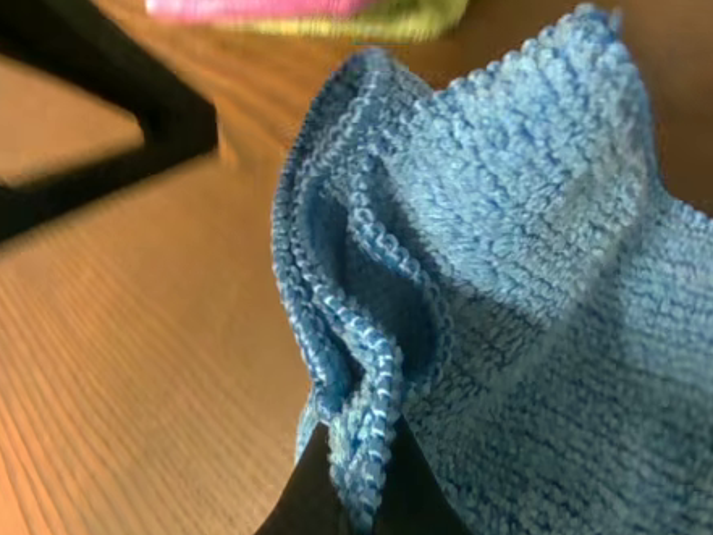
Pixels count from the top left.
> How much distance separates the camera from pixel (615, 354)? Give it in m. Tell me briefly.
Maybe 0.128 m.
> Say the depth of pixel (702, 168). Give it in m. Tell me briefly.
Somewhere near 0.142 m.
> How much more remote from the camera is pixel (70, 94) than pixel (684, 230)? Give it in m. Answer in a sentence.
That's about 0.182 m.
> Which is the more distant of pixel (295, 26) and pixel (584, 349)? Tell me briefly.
pixel (295, 26)
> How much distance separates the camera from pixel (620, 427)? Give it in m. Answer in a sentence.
Its depth is about 0.124 m.
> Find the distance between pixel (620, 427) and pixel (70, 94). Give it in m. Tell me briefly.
Around 0.333 m.
